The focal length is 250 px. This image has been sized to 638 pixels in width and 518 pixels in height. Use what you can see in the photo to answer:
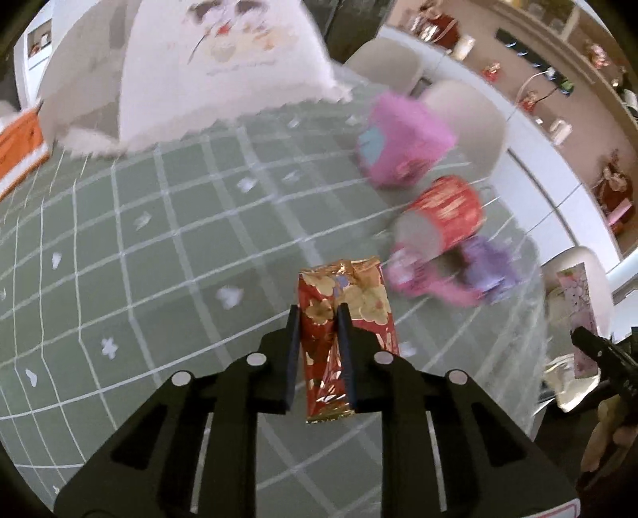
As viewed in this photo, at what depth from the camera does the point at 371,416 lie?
14.3cm

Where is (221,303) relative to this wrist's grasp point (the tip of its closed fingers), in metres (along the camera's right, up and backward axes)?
(-0.064, 0.002, -0.026)

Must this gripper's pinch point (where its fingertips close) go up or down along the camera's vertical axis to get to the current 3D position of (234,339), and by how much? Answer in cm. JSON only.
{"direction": "down", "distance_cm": 2.1}

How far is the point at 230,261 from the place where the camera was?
0.173m

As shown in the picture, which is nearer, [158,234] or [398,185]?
[158,234]

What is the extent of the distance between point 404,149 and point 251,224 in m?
0.160

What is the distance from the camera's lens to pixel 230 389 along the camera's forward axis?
0.204ft

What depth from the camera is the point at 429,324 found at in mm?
194

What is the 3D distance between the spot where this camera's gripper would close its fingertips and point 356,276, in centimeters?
3.2

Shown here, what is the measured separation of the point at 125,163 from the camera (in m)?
0.181

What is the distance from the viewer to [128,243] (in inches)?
6.01

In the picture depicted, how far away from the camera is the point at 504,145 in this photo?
0.661m

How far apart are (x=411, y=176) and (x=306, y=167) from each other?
116 millimetres

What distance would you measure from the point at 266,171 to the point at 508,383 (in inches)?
13.83

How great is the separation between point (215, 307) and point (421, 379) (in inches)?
5.27

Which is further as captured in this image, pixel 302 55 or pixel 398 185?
pixel 302 55

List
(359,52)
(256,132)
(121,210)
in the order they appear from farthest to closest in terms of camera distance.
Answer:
(359,52) > (256,132) > (121,210)

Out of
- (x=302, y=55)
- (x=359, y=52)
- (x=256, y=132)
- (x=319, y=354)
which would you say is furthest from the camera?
(x=359, y=52)

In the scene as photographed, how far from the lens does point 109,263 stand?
0.140m

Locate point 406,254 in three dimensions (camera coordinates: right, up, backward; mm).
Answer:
(77, 0, -202)

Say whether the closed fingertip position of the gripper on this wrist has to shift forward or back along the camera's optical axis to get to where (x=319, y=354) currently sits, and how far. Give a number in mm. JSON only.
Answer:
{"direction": "back", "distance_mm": 19}

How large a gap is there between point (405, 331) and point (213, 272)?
15.6cm

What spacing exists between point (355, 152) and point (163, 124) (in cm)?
23.8

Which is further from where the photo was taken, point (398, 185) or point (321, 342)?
point (398, 185)

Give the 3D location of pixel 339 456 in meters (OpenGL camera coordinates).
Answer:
(0.015, -0.136, -0.122)

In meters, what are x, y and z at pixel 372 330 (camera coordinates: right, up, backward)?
(0.030, -0.042, -0.127)

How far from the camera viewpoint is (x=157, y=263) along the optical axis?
15.4 cm
